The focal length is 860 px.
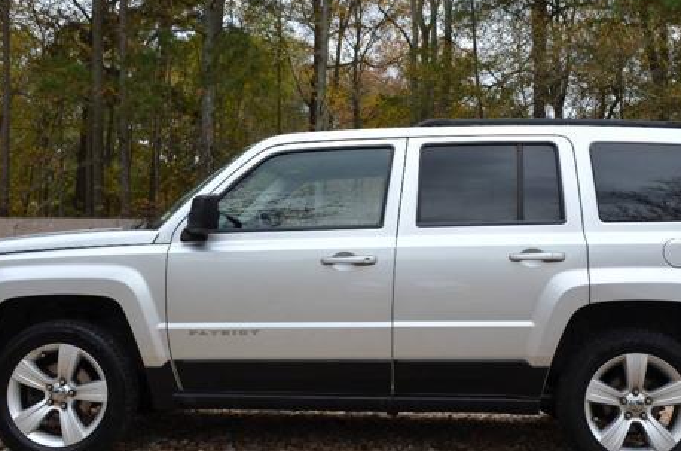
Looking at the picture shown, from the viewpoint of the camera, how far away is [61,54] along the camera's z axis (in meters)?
27.6

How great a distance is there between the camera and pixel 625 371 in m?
4.69

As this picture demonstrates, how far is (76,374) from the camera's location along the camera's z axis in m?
5.00

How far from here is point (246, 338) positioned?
15.8ft

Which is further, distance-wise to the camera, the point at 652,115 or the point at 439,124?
the point at 652,115

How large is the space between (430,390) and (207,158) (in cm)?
1726

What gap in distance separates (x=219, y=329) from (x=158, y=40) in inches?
743

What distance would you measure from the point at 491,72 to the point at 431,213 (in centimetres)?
1904

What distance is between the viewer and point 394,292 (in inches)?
186

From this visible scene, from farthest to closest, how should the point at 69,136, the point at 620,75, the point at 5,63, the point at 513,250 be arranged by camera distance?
the point at 69,136 > the point at 5,63 > the point at 620,75 > the point at 513,250

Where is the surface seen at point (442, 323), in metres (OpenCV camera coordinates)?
(0.56, 0.54, 4.69)

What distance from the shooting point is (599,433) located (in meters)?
4.69

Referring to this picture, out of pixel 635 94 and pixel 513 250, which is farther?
pixel 635 94

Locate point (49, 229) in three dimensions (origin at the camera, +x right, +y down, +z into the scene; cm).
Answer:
(-732, 11, 2176)

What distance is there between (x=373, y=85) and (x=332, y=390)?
107 feet

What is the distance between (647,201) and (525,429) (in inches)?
77.5

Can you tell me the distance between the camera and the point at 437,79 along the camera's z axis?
24.6 meters

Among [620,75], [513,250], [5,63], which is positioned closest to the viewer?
[513,250]

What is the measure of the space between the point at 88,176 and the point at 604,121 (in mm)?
25967

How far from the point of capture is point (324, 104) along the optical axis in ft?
77.9

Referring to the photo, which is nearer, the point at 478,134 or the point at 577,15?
the point at 478,134

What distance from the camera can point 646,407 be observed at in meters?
4.67

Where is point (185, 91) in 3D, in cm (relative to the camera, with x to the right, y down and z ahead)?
(-455, -393, 2508)
